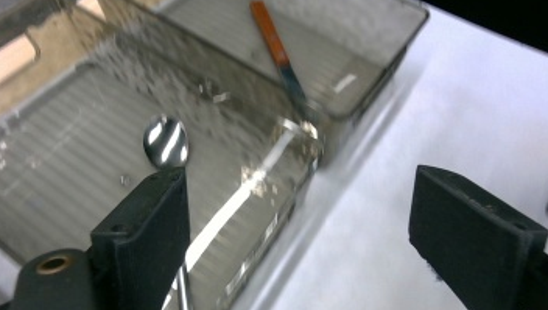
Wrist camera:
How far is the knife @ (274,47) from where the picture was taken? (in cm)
approximately 34.8 centimetres
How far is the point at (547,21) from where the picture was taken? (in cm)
approximately 76.2 centimetres
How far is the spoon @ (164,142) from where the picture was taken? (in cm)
approximately 27.4 centimetres
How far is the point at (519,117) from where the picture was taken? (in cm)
approximately 33.6 centimetres
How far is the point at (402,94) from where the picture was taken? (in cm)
approximately 34.3 centimetres
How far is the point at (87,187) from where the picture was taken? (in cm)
approximately 27.1 centimetres
